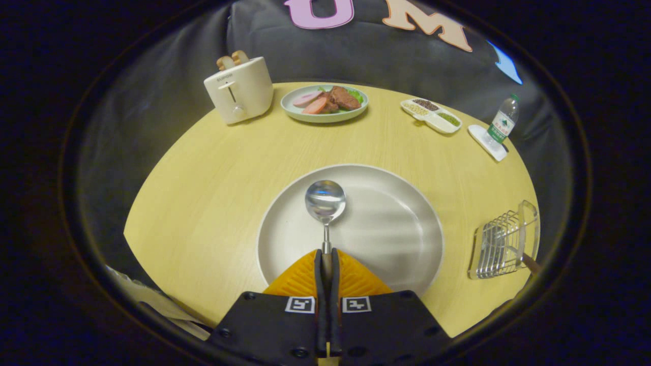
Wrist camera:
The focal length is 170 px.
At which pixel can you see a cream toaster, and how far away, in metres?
column 238, row 91, 0.266m
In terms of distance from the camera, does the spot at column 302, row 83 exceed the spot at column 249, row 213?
Yes
